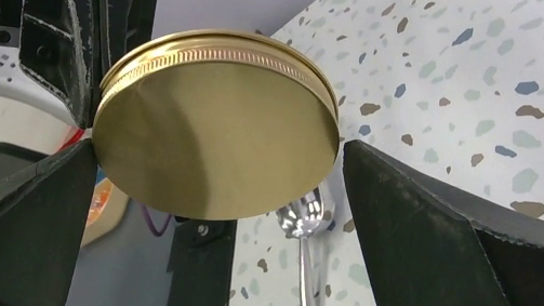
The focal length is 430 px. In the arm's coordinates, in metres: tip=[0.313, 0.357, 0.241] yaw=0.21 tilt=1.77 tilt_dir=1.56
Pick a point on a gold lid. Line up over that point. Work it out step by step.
Gold lid: pixel (214, 128)
Going straight down, the gripper lands at: (218, 148)
Error right in the image ≈ 0.013 m
Error up in the image ≈ -0.012 m (measured in the arm's xy plane; from this camera angle, the point appears above the landing spot)
Image right, in the arm's axes = (cos(yaw), sin(yaw)) = (cos(0.21), sin(0.21)) = (0.978, 0.208)
Image up, in the arm's axes = (-sin(yaw), cos(yaw)) = (-0.208, 0.978)
Move = error right * image right + error up * image up = 0.013 * (0.978, 0.208) + (-0.012) * (-0.208, 0.978) = (0.015, -0.009) m
New position = tip + move = (0.313, 0.357) + (0.015, -0.009) = (0.328, 0.348) m
Distance to move = sqrt(0.015^2 + (-0.009)^2) = 0.017 m
Lined up already (within 0.02 m)? 0.017 < 0.02, so yes
